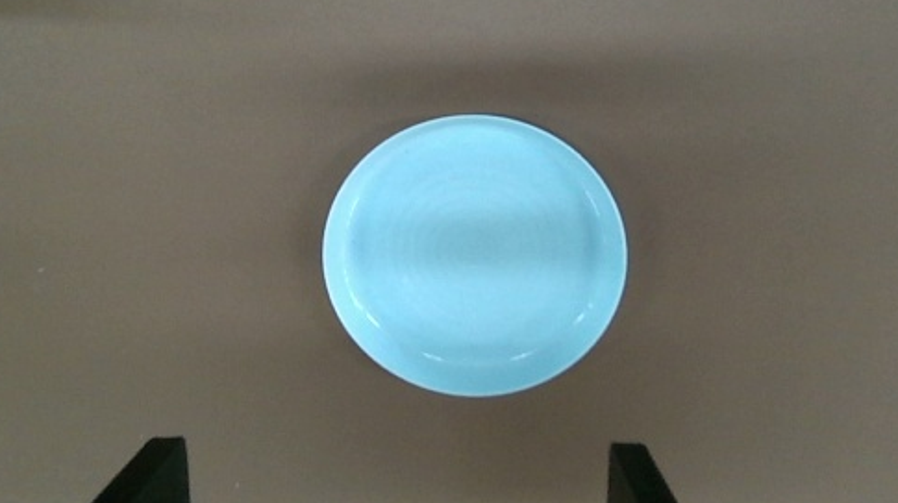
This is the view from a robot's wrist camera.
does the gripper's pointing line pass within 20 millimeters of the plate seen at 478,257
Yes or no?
no
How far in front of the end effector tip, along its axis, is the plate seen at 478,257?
289 millimeters
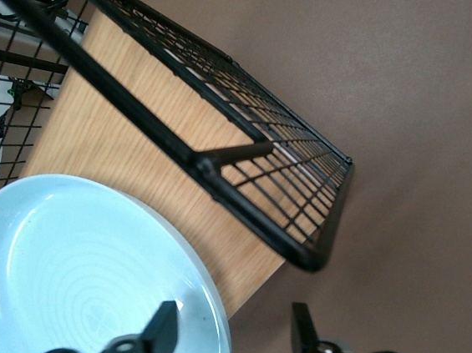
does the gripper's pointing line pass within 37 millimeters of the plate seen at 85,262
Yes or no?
no
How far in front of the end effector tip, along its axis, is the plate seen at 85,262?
26 millimeters
